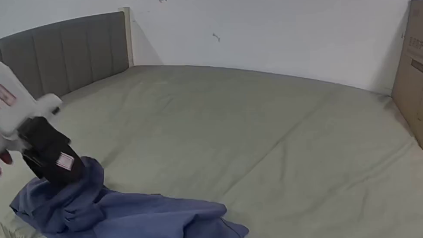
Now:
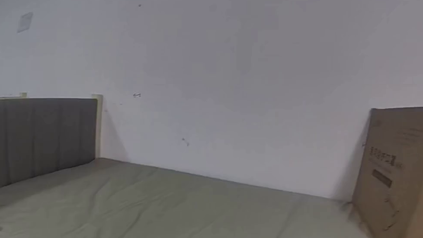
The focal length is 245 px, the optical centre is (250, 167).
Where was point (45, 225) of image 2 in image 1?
[78, 124]
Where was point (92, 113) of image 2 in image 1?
[120, 26]
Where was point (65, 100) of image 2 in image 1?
[91, 17]
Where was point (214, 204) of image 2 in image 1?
[244, 90]
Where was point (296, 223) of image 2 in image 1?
[327, 106]
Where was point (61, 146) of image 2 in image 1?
[92, 60]
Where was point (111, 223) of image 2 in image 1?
[141, 112]
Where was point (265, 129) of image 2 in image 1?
[297, 17]
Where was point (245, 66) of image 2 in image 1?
out of view
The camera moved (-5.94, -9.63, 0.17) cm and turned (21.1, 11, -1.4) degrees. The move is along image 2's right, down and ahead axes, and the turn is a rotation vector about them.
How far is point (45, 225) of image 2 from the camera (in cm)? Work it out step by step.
In image 1: (78, 124)
Lens distortion: too large to triangulate
Estimated depth ≈ 53.9 cm
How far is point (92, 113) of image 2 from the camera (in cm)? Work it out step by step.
In image 1: (120, 26)
Lens distortion: too large to triangulate
Estimated depth ≈ 121.7 cm
